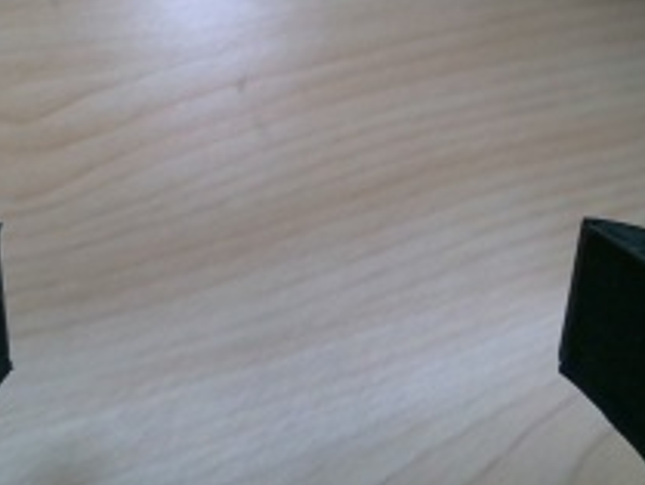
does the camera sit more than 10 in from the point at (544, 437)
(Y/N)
N
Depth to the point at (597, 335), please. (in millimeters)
Looks like 92 mm.
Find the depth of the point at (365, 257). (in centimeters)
That's 15.3 cm.
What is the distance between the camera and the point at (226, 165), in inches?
The depth is 6.4 in.
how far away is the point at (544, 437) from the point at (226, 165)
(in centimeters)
Estimated: 8.9 cm.
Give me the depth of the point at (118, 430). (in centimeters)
Roughly 12.1 cm.
